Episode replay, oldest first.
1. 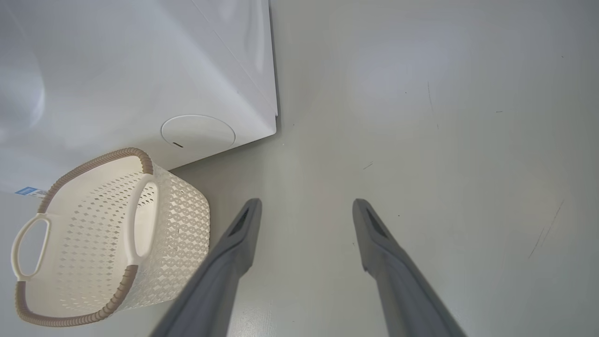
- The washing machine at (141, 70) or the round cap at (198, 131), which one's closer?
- the washing machine
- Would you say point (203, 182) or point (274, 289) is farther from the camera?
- point (203, 182)
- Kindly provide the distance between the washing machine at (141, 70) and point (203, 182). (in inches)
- ~8.9 inches
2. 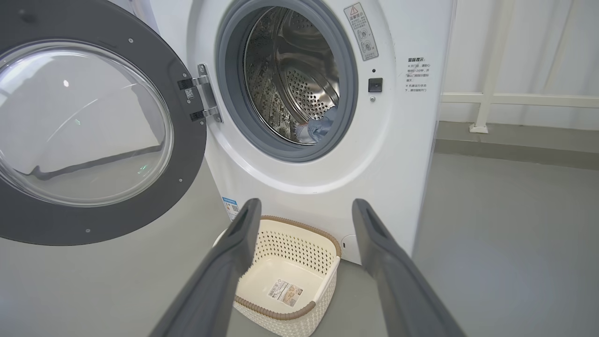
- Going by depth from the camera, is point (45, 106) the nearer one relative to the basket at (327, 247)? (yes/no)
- yes
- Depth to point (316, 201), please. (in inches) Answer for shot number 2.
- ~20.6 inches
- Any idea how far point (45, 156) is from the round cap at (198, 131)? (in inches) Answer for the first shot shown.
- ~9.9 inches
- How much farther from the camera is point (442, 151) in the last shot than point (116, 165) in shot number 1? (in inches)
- 25.4 inches
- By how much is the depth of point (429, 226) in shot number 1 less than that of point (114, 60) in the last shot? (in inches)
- 4.7 inches
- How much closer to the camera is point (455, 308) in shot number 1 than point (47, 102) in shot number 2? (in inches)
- 3.9 inches
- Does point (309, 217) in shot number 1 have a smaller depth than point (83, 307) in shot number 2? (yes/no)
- yes
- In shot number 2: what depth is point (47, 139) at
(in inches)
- ~13.0 inches
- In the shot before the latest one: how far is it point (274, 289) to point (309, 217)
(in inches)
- ~4.0 inches
